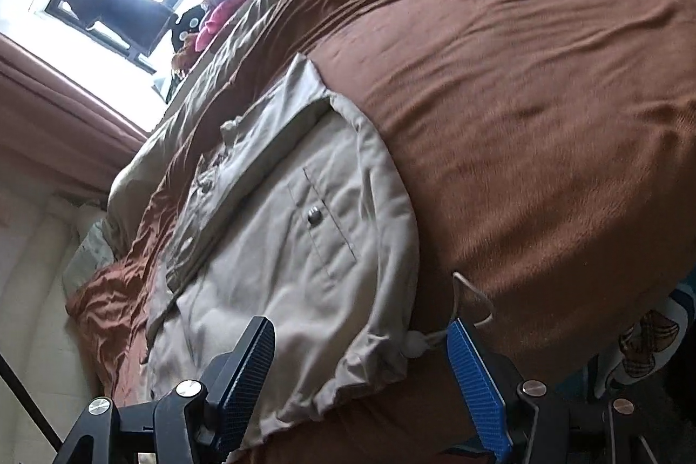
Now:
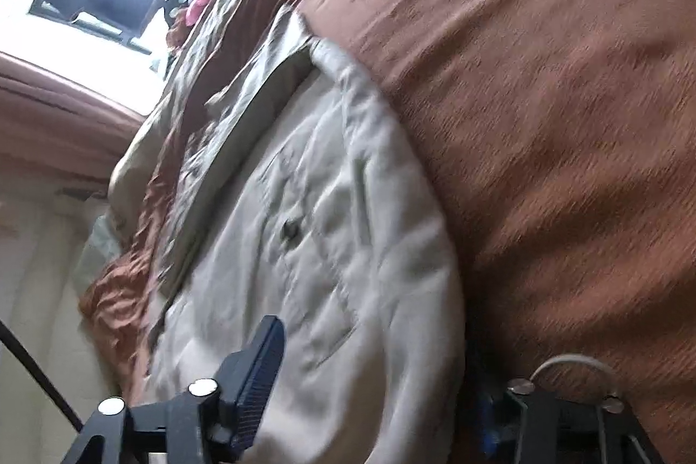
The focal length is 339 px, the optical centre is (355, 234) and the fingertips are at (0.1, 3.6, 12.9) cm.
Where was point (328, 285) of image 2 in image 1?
[344, 246]
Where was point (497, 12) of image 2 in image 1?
[452, 88]
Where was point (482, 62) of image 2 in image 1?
[438, 119]
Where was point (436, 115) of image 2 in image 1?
[410, 149]
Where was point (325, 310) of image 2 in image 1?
[338, 257]
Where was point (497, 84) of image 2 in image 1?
[444, 133]
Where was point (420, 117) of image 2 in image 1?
[401, 150]
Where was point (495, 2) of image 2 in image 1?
[452, 82]
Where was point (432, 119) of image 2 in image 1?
[407, 151]
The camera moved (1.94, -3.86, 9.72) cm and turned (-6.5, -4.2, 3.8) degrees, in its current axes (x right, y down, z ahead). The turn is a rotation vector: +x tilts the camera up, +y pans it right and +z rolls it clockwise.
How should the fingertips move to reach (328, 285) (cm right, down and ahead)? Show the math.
Match in image 1: (344, 246)
Lens distortion: small
Without the rotation = (344, 246) rotated by (6.5, 4.2, -3.8) degrees = (368, 207)
Disparity in y = 207 - 285 = -78 px
Pixels from centre = 207 - 234 = -27 px
Depth = (focal length × move down - pixels from centre × move ahead) / disparity = (339 × (-3.86) - (-27) × 9.72) / (-78) = (-1308.54 - (-262.44)) / (-78) = -1046.1 / (-78) = 13.4 cm
Right of the camera = (x - centre x) × depth / focal length = (328 - 355) × 13.4 / 339 = -1.1 cm
Down from the camera = (y - centre y) × depth / focal length = (285 - 234) × 13.4 / 339 = 2.0 cm
Offset = (right, down, depth) - fingertips = (-1.1, 2.0, 13.4) - (0.1, 3.6, 12.9) = (-1.2, -1.6, 0.5) cm
Would closing now pinch that exact spot? maybe
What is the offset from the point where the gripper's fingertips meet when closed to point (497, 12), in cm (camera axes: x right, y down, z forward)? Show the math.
Match in image 1: (452, 88)
Lens distortion: too large to triangulate
Estimated depth ≈ 11.6 cm
Right of the camera ≈ 6.2 cm
Down from the camera ≈ -9.8 cm
Offset = (right, down, depth) - fingertips = (6.2, -9.8, 11.6) - (0.1, 3.6, 12.9) = (6.1, -13.4, -1.3) cm
Would closing now pinch that exact spot? no
